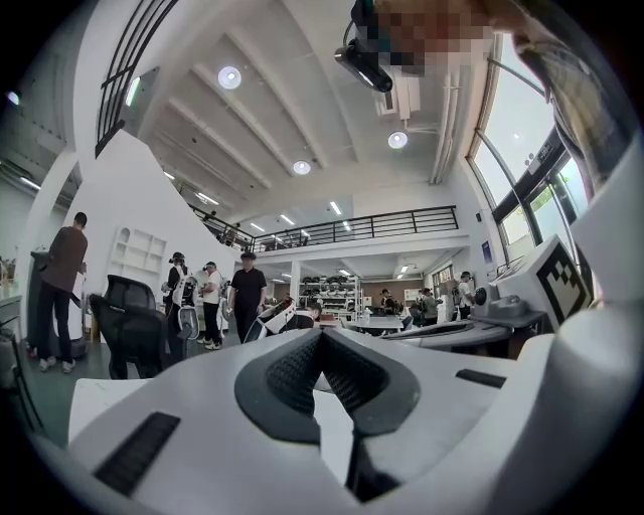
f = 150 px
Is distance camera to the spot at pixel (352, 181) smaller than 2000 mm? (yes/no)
No

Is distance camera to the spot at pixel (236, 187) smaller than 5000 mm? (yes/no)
No

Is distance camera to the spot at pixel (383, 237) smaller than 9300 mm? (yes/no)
Yes

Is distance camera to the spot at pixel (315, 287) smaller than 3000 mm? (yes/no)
No

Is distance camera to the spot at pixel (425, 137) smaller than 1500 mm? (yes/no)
No

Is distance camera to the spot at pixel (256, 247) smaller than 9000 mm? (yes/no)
Yes

